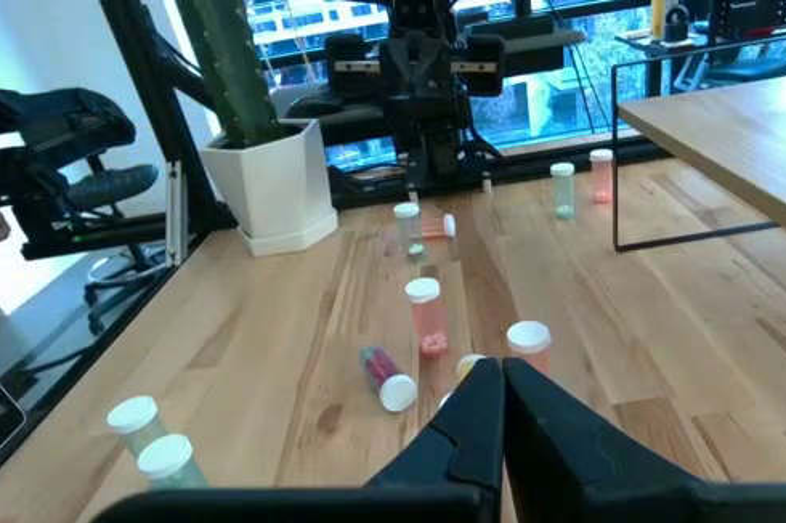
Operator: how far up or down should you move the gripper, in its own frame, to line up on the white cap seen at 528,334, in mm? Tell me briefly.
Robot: Shift 86 mm down.
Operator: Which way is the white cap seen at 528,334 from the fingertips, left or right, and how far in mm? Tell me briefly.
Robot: It's 33 mm to the right.
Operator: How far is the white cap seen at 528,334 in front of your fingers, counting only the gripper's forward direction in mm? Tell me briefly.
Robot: 204 mm forward.
